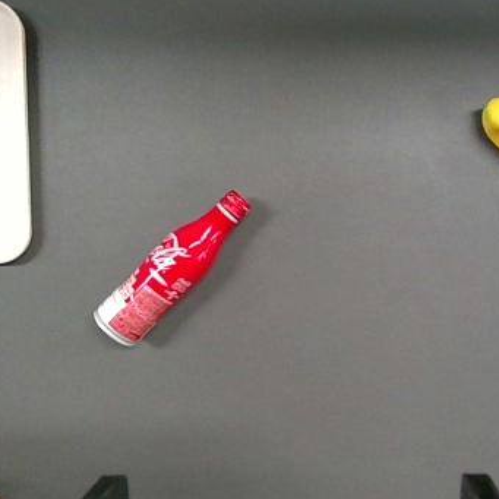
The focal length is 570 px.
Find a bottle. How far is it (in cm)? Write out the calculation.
Location: (179, 262)
Opposite edges: (107, 334), (244, 197)
Size in the image = √((244 - 107)² + (334 - 197)²) = 194 px
True size ≈ 19.1 cm
Distance from the camera = focal length × true size / size in the image = 570 × 19.1 / 194 = 56.1 cm
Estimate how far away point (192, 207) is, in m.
0.597
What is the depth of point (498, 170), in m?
0.594
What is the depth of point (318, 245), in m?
0.599
